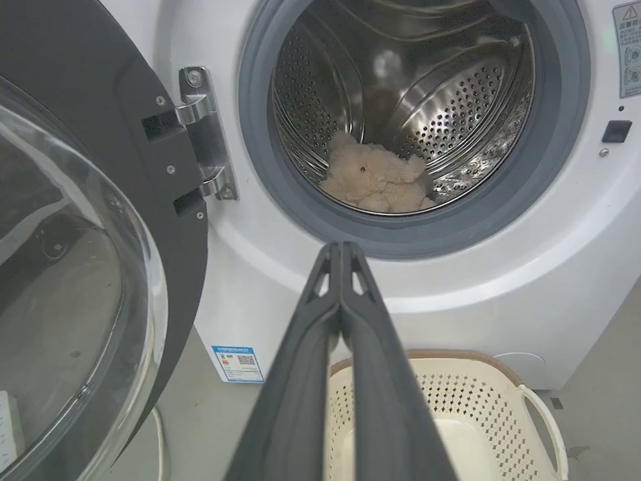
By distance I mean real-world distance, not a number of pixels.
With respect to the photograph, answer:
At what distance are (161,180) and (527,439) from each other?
20.95 inches

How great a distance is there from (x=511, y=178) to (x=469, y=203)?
0.198ft

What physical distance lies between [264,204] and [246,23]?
0.607 feet

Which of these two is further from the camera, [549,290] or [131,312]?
[549,290]

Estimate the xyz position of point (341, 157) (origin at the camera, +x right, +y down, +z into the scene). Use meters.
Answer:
(0.035, -0.141, 0.554)

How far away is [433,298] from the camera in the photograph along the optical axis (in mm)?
441

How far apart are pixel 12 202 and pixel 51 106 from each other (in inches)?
2.56

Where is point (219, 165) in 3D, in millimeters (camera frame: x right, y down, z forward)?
(-110, -82, 365)

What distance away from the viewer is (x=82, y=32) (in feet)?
0.708

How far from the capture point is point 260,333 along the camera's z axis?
515 millimetres

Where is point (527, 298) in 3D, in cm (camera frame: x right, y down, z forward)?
(26.9, 7.6, 40.3)

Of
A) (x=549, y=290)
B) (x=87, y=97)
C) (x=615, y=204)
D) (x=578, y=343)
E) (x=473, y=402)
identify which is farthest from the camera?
(x=473, y=402)

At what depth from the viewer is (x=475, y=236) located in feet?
1.237

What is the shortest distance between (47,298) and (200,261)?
12.7cm

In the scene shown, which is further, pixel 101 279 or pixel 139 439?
pixel 139 439

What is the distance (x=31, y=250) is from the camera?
0.783 feet

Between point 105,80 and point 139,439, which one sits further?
point 139,439

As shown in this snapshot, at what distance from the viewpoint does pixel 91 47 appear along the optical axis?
22.3 centimetres

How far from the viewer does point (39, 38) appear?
0.199 metres

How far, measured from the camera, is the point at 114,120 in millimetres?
248

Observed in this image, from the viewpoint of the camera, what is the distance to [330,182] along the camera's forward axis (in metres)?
0.553

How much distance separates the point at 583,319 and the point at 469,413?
0.238 metres

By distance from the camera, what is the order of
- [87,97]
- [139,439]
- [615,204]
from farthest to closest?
[139,439], [615,204], [87,97]
